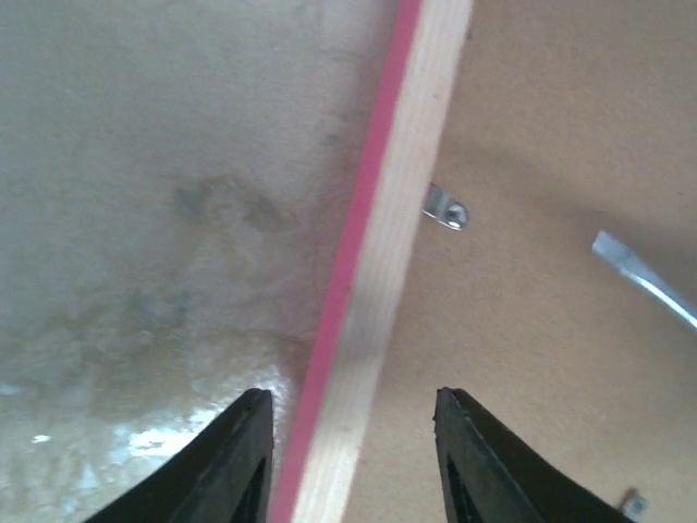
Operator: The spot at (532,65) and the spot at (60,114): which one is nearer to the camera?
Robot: spot at (60,114)
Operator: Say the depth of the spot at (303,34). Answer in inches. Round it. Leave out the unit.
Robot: 5
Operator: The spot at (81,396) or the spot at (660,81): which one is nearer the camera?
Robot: spot at (81,396)
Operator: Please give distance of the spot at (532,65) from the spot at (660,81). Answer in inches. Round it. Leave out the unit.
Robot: 2
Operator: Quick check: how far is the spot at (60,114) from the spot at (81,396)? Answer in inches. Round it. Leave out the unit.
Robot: 3
